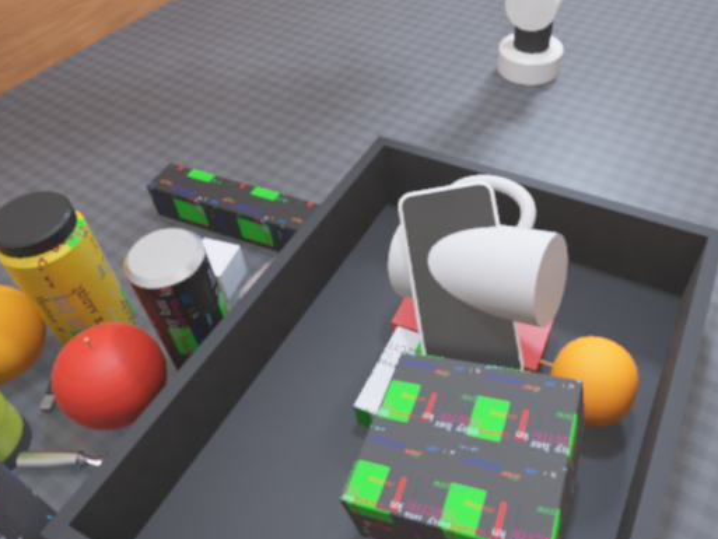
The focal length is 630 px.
[request] The spot at (300, 234) closer than the mug @ (496, 265)? Reply YES or NO.
[reply] NO
[request] Tell me how far into the scene the box @ (470, 466) sits, measured from the camera. Answer in a sentence.
[reply] It's 0.352 metres away.
[request] depth of the spot at (256, 329)
Tell me briefly.
[reply] Estimated at 0.483 metres.
[request] How far into the scene is the jar @ (58, 263), counting from the camera? Tell me briefly.
[reply] 0.456 metres or so.
[request] What distance separates the can @ (177, 290) from the camera? Tell me briefly.
[reply] Somewhere near 0.414 metres.
[request] please estimate depth for the spot at (654, 277)
Answer in a sentence.
[reply] Its depth is about 0.522 metres.
[request] Checking: how far is the spot at (587, 319) from my camera right now? Answer in a sentence.
[reply] Its depth is about 0.515 metres.
[request] Determine whether the spot at (650, 438) is located at a distance greater than 0.26 metres from the camera. Reply YES or NO.
[reply] YES
